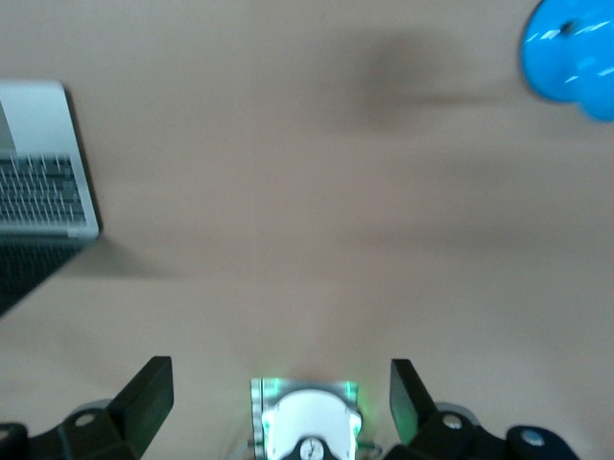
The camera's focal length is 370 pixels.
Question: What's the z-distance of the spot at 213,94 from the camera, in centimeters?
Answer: It's about 47.3 cm away.

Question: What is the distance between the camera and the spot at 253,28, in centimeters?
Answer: 44.2 cm from the camera.

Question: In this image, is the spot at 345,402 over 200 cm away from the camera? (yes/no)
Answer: No

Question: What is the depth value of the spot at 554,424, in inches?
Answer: It's about 27.9 in away.

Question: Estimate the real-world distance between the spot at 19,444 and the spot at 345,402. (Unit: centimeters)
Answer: About 67.0 cm.

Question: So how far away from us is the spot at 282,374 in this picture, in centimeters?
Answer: That's 66.8 cm.

